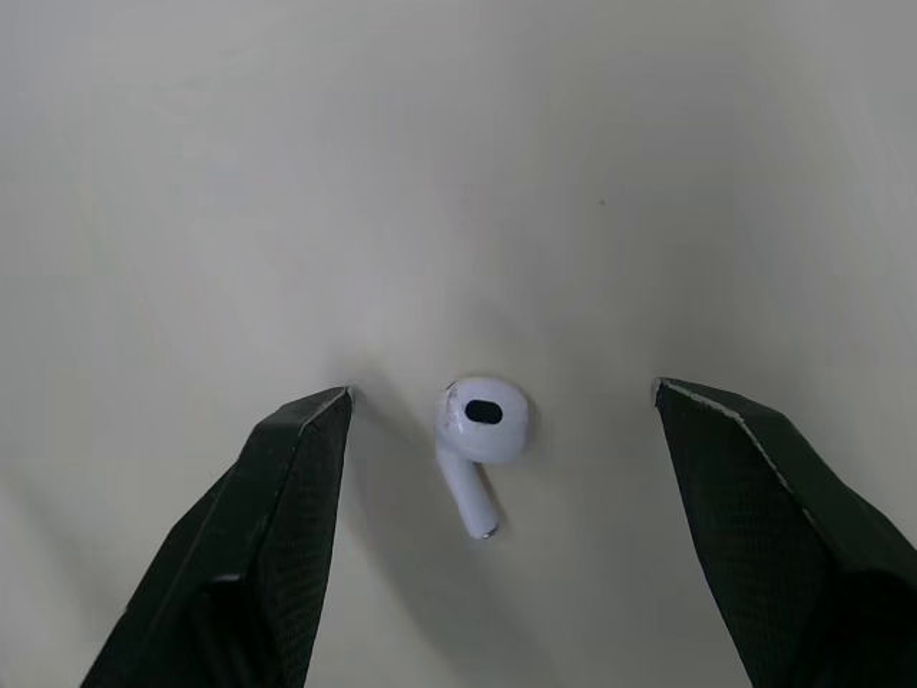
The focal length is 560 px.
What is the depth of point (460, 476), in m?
0.102
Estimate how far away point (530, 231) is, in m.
0.098
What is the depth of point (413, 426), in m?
0.106
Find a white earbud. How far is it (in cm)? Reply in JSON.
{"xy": [482, 412], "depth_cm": 9.9}
